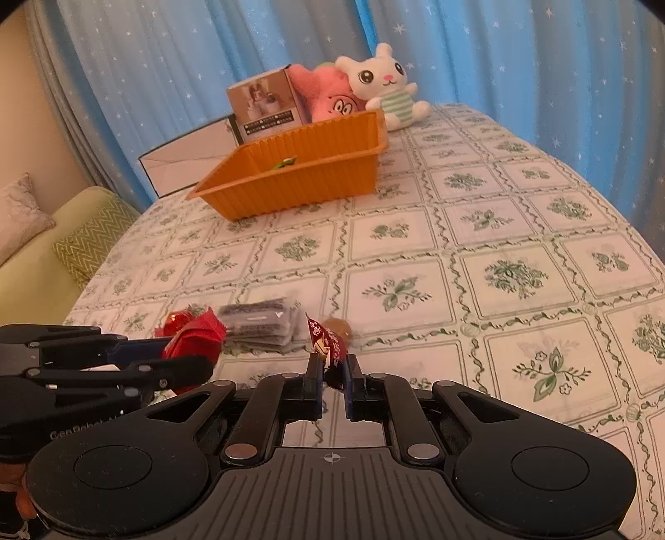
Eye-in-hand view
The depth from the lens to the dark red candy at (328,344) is 0.148 m.
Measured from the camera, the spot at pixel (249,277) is 0.324 m away.
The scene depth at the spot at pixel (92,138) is 1.063 m.
